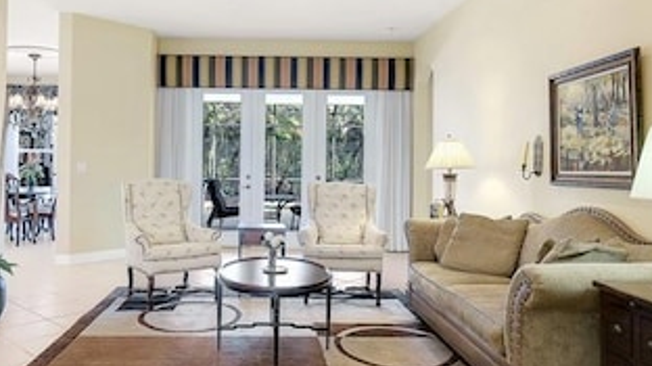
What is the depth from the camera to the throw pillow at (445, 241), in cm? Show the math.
Opposite edges: (454, 217), (436, 261)
Real size across the line of sight: about 37.5 cm
Apparent size = sqrt((454 - 436)^2 + (261 - 217)^2) = 48 px
Focal length: about 560 px
Depth = focal length * real size / apparent size = 560 * 37.5 / 48 = 437.5 cm
